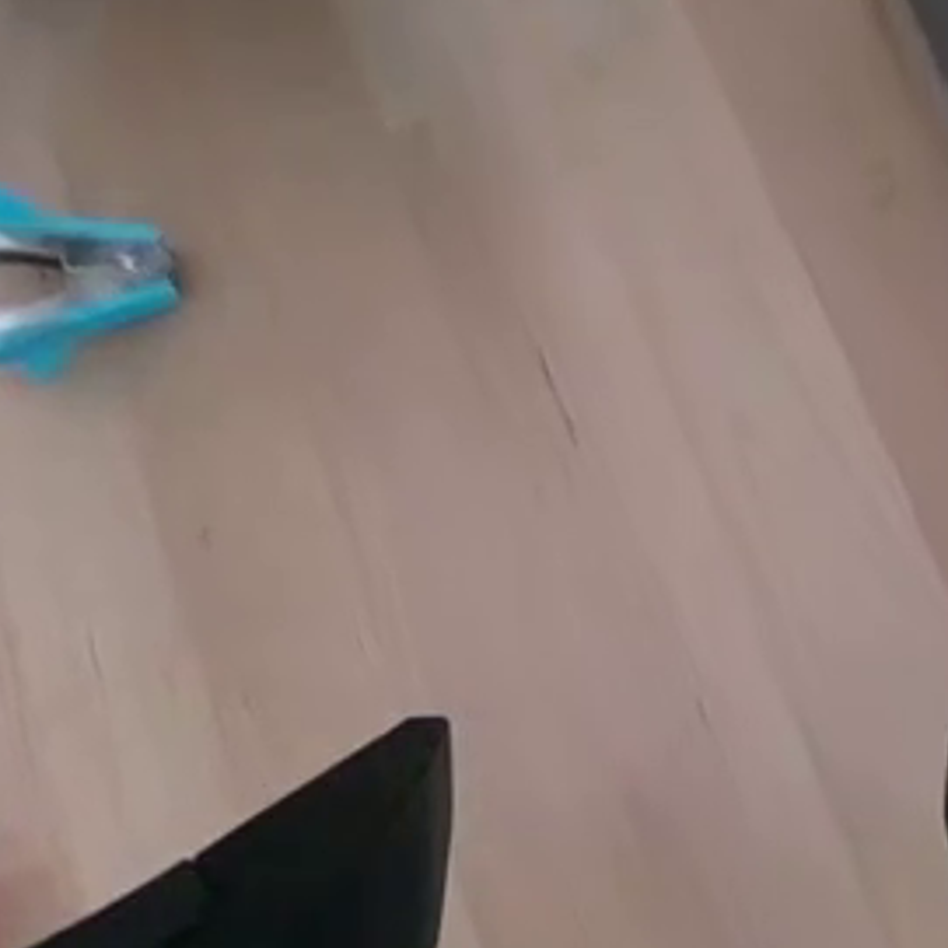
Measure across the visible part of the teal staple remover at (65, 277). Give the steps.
Actual size ≈ 4.6 cm
Edges: (40, 378), (80, 219)
Size in the image = √((80 - 40)² + (378 - 219)²) = 164 px
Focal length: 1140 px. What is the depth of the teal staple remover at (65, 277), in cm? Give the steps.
Depth = focal length · actual size / size in the image = 1140 · 4.6 / 164 = 32.0 cm
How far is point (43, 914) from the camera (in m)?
0.29
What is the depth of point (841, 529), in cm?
28.8
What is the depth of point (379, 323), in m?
0.31
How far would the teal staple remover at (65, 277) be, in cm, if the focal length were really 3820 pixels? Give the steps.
Depth = focal length · actual size / size in the image = 3820 · 4.6 / 164 = 107.1 cm
